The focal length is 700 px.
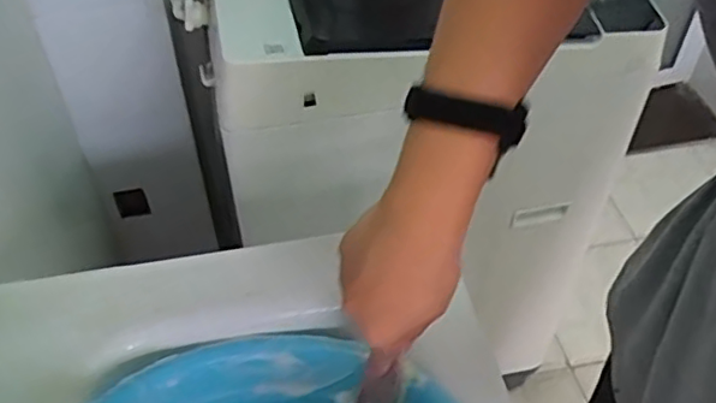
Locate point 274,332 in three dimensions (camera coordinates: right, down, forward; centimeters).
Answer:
(-8.1, 12.5, 66.2)

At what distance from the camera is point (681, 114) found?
6.628 ft

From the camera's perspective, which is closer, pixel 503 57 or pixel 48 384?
pixel 503 57

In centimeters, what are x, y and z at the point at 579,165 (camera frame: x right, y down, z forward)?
(30.9, -5.0, 98.8)

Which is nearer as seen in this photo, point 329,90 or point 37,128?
point 329,90

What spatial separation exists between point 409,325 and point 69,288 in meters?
0.34

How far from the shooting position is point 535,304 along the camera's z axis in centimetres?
118.0

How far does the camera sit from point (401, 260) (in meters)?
0.47

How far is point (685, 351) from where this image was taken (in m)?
0.47

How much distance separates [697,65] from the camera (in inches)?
84.03

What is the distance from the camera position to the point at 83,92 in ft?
3.71

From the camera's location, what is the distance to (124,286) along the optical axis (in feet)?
2.15

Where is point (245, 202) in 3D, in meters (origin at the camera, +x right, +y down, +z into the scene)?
(-0.141, 0.002, 0.862)

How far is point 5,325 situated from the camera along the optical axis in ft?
2.00

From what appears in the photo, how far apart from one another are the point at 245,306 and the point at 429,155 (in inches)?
11.57

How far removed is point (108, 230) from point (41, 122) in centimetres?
30.9

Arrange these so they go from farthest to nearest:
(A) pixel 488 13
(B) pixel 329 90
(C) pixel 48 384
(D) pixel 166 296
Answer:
1. (B) pixel 329 90
2. (D) pixel 166 296
3. (C) pixel 48 384
4. (A) pixel 488 13

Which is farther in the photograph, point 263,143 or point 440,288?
point 263,143

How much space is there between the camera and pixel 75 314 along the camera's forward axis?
0.63 m

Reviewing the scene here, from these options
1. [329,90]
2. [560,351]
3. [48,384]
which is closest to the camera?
[48,384]

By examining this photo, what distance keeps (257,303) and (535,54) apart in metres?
0.36

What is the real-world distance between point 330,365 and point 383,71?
33.8 cm

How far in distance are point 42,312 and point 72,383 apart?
7.3cm
